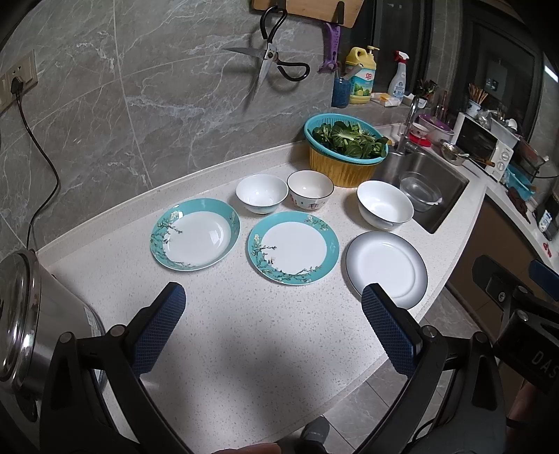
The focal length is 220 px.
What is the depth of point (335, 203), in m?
0.572
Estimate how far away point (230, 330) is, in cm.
33.9
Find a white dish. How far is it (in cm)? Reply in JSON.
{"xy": [377, 257], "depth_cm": 44.5}
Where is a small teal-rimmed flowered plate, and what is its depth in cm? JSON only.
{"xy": [293, 248], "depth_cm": 46.3}
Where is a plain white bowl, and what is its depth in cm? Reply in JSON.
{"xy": [261, 192], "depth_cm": 56.0}
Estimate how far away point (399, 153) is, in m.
0.901
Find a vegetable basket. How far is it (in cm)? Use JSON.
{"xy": [346, 170], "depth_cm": 56.6}
